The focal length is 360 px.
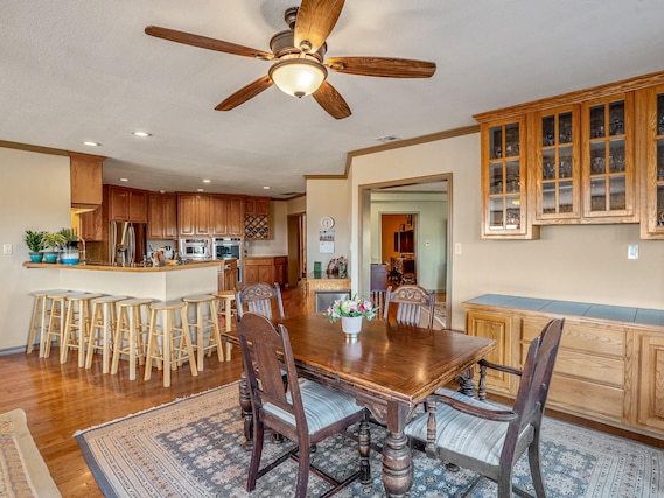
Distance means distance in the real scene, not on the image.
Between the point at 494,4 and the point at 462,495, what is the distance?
2388 millimetres

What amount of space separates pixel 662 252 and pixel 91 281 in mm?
5813

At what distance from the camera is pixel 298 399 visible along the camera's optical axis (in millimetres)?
1643

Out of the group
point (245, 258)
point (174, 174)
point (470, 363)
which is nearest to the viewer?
point (470, 363)

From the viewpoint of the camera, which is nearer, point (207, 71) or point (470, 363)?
point (470, 363)

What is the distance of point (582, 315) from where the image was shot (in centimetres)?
260

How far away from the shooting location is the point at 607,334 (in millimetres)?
2483

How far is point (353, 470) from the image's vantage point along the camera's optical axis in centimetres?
210

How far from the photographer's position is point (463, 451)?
61.0 inches

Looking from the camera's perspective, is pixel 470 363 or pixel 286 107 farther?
pixel 286 107

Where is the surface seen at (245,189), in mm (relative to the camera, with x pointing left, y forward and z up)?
(1893, 8108, 1318)

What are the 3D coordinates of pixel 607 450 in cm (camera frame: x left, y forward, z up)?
(-175, 223, -128)

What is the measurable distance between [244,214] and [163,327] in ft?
18.5

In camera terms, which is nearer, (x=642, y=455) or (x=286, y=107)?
(x=642, y=455)

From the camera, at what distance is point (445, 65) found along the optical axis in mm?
2367

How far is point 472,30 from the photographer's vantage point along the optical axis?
196 centimetres

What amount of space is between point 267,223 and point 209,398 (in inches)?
266

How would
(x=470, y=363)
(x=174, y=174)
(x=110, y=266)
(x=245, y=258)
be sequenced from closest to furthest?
1. (x=470, y=363)
2. (x=110, y=266)
3. (x=174, y=174)
4. (x=245, y=258)

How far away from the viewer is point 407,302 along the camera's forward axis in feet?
8.65

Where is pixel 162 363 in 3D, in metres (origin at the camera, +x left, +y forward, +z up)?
(1.76, 3.87, -1.19)

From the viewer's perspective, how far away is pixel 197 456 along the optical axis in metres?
2.30

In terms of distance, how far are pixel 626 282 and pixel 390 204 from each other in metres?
5.97

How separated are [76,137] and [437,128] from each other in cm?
392
